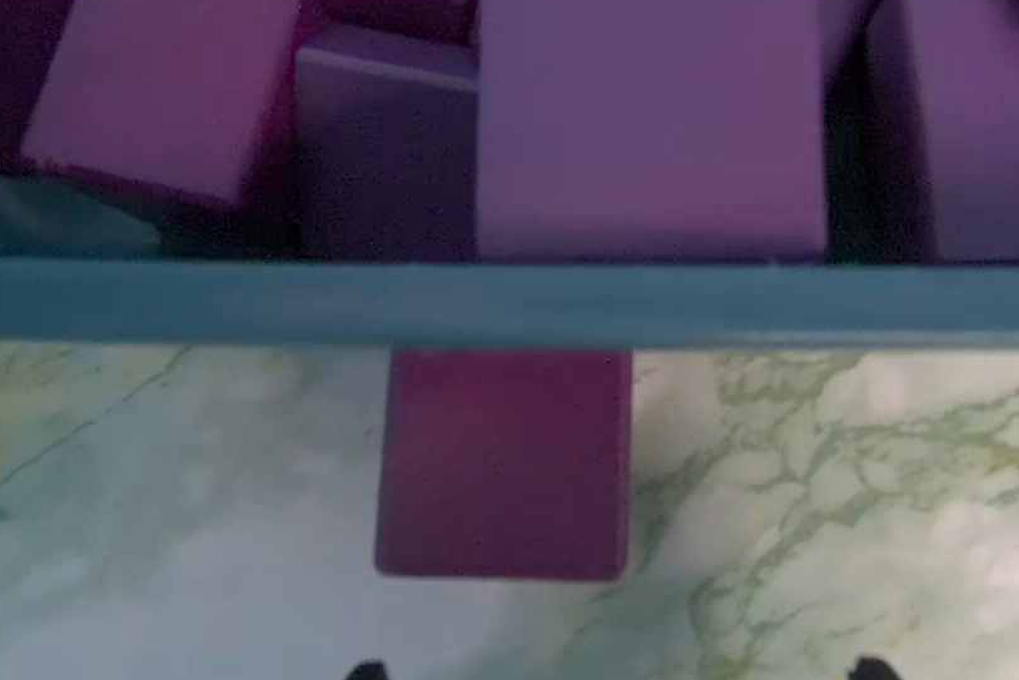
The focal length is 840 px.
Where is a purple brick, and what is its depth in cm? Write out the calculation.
Position in the image: (508, 427)
Edges: (383, 464), (627, 468)
Span in pixels = √((627 − 383)² + (468 − 464)²) = 244 px
Real span ≈ 2.8 cm
Distance = focal length × real span / span in pixels = 840 × 2.8 / 244 = 9.6 cm
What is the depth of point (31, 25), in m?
0.115
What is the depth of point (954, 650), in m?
0.120
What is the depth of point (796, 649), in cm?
12.0
